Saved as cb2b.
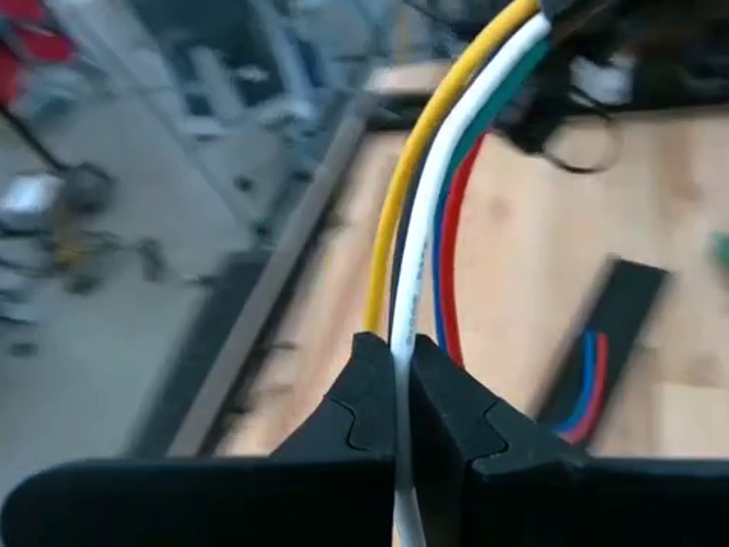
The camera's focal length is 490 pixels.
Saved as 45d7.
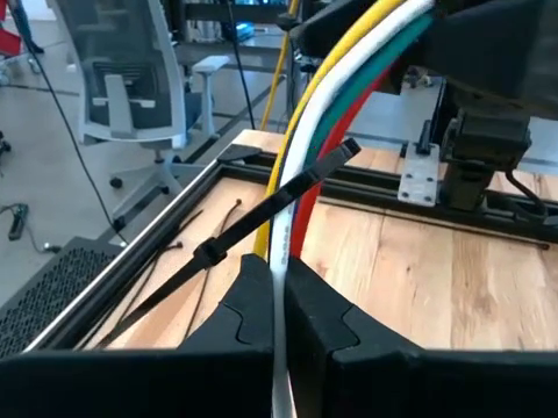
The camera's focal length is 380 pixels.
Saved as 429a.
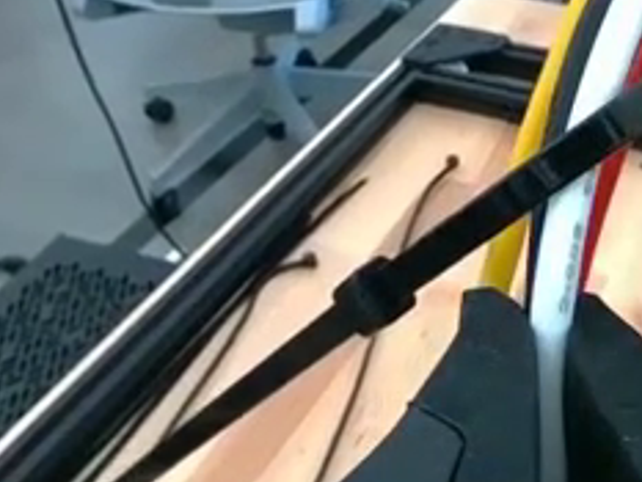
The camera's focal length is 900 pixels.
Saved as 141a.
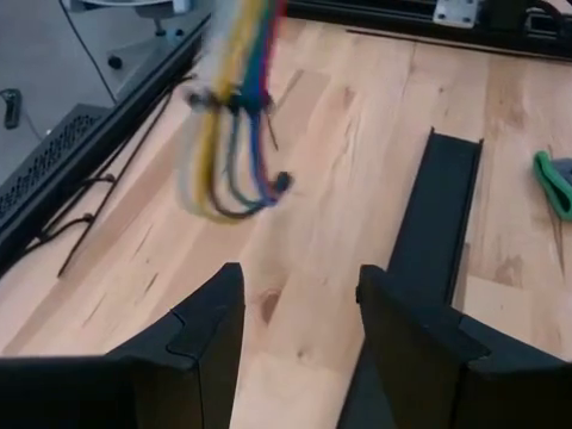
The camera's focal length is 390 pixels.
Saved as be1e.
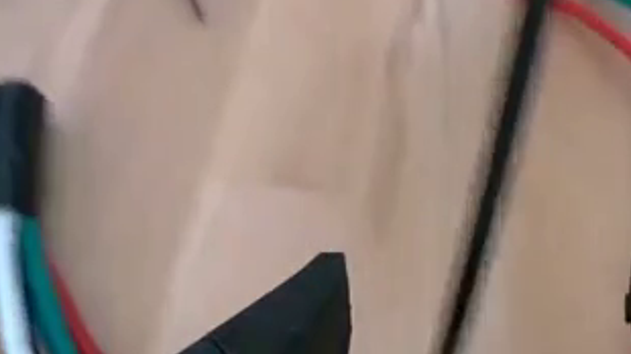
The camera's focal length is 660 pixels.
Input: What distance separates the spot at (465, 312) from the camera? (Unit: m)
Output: 0.17
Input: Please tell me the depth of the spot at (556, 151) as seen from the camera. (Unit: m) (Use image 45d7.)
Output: 2.22
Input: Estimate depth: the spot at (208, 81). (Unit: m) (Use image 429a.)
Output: 2.21
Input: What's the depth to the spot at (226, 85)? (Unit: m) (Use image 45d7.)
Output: 3.17
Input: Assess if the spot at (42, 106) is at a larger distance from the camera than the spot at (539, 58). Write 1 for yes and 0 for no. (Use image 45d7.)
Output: 1
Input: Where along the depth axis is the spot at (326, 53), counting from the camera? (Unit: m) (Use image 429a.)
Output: 2.35
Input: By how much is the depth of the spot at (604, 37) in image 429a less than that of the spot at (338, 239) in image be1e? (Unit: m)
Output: 0.09
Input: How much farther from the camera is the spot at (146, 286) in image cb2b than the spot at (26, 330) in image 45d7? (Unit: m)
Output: 1.40
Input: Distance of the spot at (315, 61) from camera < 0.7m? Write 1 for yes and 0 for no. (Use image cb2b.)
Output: 0
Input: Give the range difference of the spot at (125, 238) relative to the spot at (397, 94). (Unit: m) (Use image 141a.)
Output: -0.12
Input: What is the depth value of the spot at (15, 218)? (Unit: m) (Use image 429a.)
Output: 2.05
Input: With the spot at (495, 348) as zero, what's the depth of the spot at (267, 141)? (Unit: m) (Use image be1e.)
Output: 0.03
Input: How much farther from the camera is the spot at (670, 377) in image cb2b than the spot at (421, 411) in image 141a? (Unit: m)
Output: 0.31
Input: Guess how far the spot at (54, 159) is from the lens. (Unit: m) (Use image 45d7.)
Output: 2.39
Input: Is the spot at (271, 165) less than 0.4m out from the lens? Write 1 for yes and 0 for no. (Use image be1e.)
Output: 1
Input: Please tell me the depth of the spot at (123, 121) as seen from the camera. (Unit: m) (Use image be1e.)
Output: 0.20
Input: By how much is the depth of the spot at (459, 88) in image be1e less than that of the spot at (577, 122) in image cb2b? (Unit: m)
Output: 0.40
